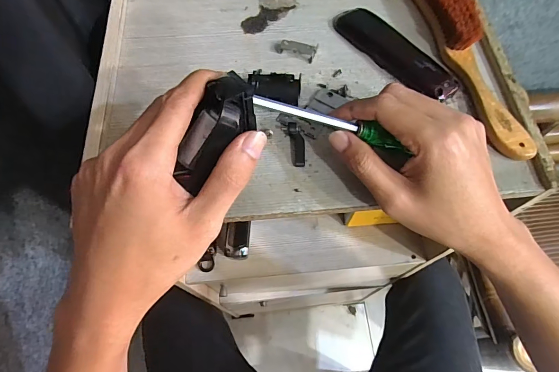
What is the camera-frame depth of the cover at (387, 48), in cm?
34.8
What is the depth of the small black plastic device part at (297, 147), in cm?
31.1
